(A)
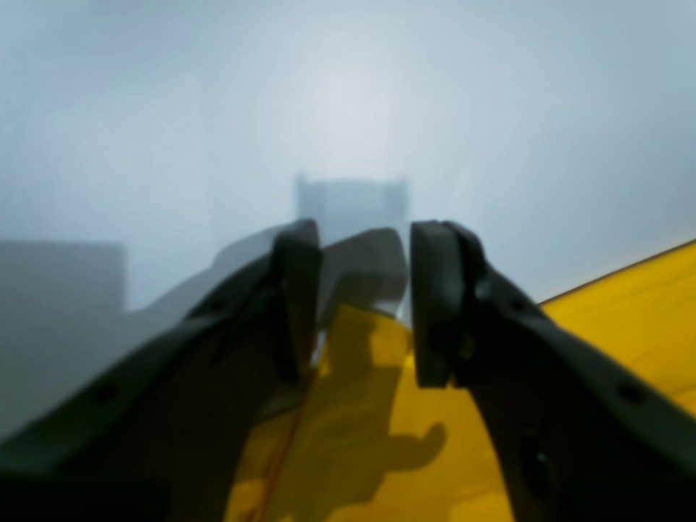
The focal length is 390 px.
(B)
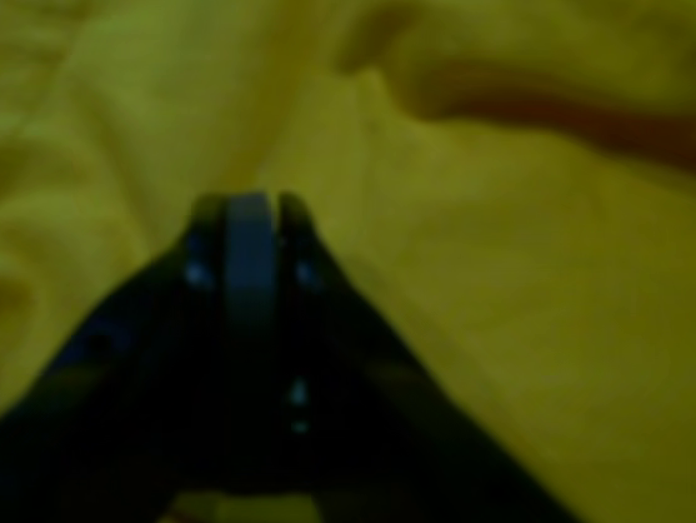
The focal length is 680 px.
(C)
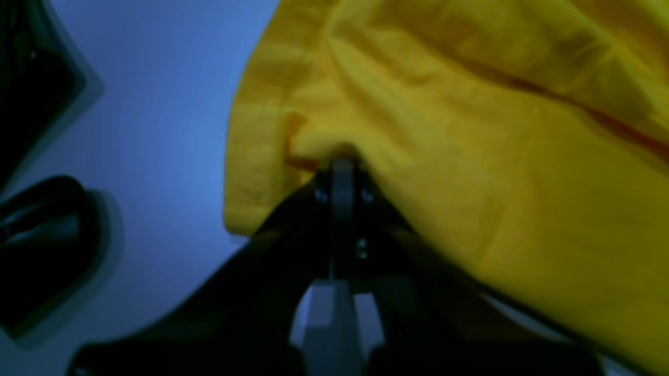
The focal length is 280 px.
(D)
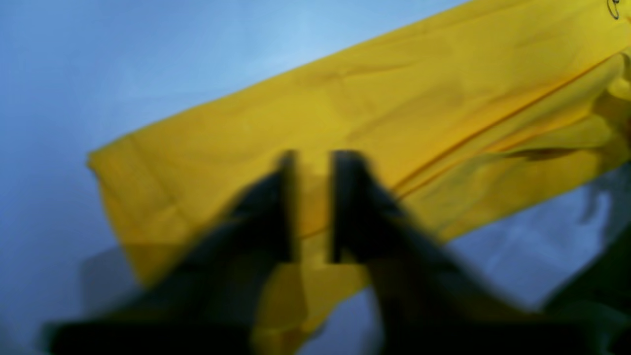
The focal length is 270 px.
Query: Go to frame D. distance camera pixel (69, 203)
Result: Around 143 millimeters.
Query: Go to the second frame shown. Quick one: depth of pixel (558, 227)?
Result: Around 136 millimeters.
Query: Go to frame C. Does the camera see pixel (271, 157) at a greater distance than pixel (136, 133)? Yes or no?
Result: no
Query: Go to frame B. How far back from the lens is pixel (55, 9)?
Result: Depth: 136 millimeters.
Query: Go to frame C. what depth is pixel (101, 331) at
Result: I'd estimate 140 millimeters.
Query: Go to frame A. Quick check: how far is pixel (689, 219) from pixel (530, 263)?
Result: Around 74 millimeters.
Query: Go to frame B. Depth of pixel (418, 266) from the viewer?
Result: It's roughly 131 millimeters from the lens.
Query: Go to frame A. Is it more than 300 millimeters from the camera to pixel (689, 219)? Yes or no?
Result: no
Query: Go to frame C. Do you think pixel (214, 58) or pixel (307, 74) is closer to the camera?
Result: Pixel (307, 74), it seems.
